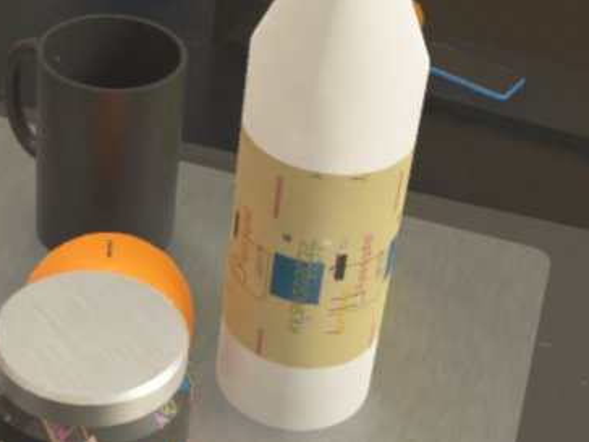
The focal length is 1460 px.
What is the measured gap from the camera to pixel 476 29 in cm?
242.2

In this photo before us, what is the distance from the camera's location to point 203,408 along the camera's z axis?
0.702m

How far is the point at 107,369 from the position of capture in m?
0.525

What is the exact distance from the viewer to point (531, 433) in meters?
0.716

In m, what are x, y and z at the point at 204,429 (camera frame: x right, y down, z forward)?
(-0.042, 0.098, 0.691)

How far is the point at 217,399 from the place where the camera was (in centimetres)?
70.8

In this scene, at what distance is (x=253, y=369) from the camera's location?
683 mm

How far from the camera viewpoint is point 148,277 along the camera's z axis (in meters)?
0.663

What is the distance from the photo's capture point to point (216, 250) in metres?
0.799

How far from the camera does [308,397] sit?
26.97 inches

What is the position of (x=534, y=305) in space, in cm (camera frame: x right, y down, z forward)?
(12.9, 4.5, 79.2)

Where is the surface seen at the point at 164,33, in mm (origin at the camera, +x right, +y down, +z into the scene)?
(-68, -98, 761)
